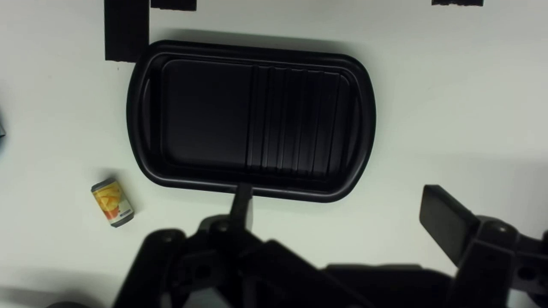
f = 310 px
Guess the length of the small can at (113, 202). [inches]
roughly 2.2 inches

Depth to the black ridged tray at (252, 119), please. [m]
roughly 0.338 metres

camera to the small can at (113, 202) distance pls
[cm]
roughly 35.3 centimetres

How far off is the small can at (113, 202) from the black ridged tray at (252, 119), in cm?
roughly 18.3 centimetres

